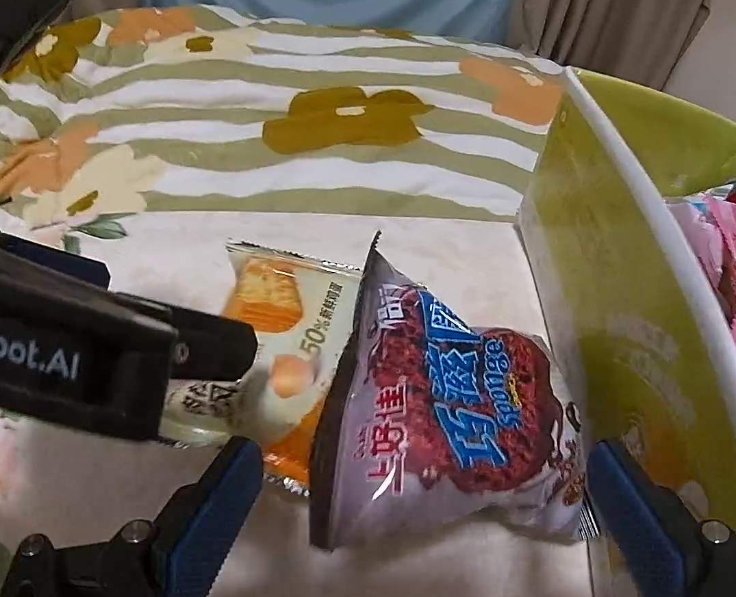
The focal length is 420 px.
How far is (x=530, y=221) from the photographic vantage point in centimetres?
26.0

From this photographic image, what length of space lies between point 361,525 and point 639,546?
6.8 cm

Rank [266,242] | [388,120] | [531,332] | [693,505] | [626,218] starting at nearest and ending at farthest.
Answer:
[693,505] < [626,218] < [531,332] < [266,242] < [388,120]

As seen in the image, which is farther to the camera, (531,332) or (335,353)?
(531,332)

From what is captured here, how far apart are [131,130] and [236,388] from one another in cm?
73.6

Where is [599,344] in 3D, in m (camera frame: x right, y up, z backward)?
(0.102, -0.019, -0.165)

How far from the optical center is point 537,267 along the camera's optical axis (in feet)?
0.814

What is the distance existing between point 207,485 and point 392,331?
0.075 metres

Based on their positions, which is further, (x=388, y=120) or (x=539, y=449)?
(x=388, y=120)

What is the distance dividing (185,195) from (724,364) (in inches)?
24.50

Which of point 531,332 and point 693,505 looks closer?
point 693,505

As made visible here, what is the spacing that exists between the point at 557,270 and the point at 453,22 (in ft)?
4.386

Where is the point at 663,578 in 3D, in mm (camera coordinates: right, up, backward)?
(56, -55, -53)

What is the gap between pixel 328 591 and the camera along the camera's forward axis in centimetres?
14.7

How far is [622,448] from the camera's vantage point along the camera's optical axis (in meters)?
0.089

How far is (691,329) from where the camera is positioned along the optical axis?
100 mm

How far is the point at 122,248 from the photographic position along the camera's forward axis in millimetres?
254

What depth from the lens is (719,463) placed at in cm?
8.1

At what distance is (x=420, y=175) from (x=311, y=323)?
464 mm

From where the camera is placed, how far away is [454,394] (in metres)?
0.125

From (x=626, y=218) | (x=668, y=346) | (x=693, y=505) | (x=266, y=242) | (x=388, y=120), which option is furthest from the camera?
(x=388, y=120)

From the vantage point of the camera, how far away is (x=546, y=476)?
12.4 centimetres

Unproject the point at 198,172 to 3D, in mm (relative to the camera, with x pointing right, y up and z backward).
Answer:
(-263, 193, -587)
